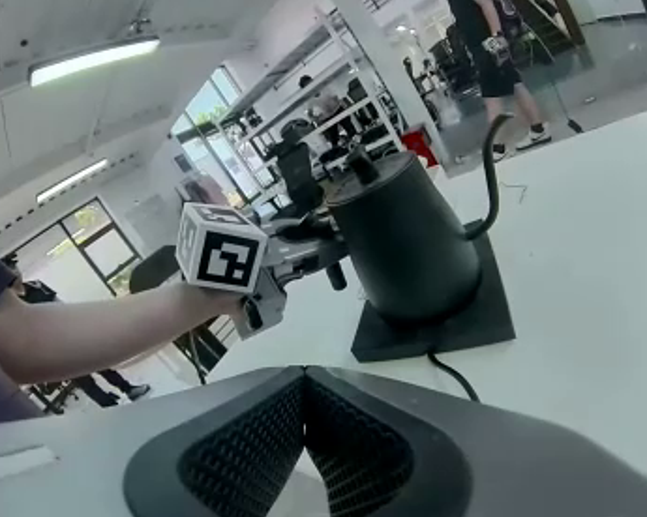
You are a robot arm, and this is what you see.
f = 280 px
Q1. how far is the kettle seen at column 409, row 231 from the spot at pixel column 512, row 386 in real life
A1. Looks like 16 cm.

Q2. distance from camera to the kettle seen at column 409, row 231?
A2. That's 25 cm.

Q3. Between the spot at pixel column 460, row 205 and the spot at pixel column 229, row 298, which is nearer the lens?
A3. It looks like the spot at pixel column 229, row 298 is nearer.

